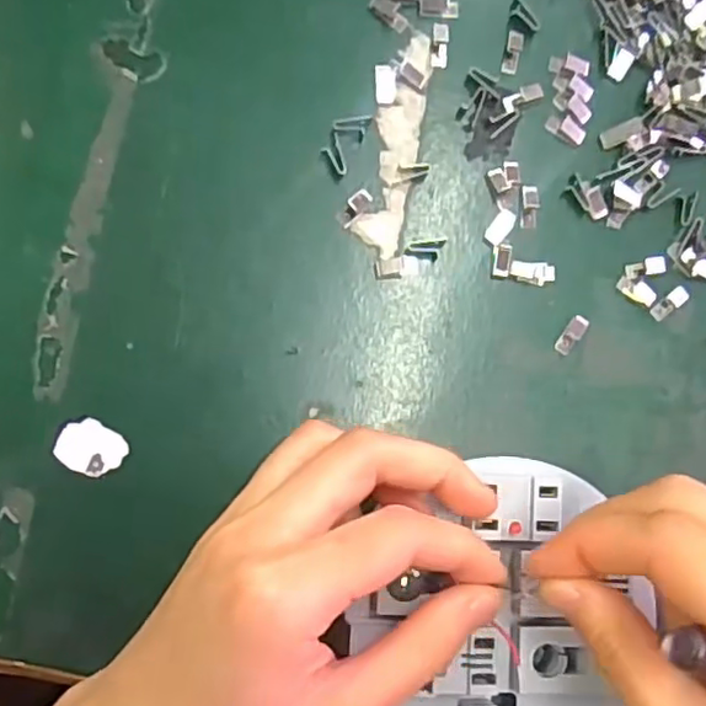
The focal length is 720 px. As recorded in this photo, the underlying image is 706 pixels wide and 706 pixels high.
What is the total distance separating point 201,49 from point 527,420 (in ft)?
0.555

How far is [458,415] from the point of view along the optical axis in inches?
9.86

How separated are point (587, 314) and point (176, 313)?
144 mm

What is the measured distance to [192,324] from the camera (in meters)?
0.246

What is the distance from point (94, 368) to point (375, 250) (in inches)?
4.04

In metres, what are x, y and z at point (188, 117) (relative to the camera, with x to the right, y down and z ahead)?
(-0.055, -0.078, 0.260)

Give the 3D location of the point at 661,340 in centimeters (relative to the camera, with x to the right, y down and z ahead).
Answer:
(11.2, -0.3, 26.4)

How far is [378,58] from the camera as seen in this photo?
0.273m

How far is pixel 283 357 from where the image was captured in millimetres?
246

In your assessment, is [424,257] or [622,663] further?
[424,257]

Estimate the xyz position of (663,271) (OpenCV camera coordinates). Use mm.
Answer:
(113, -28, 268)

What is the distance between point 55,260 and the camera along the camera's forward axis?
0.800ft

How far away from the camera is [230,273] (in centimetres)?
25.0

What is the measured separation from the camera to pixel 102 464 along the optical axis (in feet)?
0.771

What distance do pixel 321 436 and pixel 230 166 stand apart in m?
0.105

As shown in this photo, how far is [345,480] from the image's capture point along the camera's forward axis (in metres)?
0.193

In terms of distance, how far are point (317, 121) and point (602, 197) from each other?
10.4 cm

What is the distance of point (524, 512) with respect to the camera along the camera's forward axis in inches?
8.86

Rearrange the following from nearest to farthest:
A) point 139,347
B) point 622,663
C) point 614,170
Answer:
point 622,663, point 139,347, point 614,170

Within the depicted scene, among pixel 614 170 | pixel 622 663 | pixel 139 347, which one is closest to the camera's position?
pixel 622 663

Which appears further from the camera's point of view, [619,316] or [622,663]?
[619,316]

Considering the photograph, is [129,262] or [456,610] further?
[129,262]

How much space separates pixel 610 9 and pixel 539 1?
0.027m
